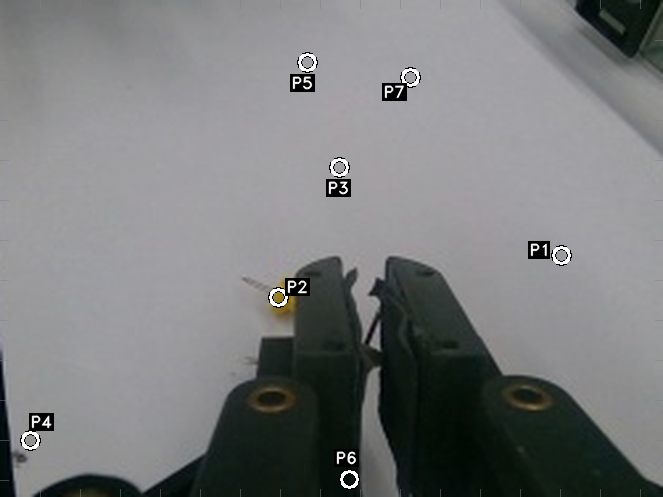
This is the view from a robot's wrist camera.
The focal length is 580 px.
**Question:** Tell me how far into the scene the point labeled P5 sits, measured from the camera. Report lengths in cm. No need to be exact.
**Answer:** 20 cm

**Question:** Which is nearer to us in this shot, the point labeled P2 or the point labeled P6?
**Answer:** The point labeled P6

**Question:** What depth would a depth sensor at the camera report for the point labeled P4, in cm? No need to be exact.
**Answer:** 12 cm

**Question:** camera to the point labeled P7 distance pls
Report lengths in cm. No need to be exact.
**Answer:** 19 cm

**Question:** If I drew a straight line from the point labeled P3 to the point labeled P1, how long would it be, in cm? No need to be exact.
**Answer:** 6 cm

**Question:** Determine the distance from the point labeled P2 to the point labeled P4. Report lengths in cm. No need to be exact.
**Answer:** 6 cm

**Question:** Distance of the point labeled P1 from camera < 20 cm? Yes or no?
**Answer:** Yes

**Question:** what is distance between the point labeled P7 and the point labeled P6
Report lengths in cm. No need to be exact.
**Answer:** 14 cm

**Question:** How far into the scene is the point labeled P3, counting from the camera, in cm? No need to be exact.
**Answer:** 17 cm

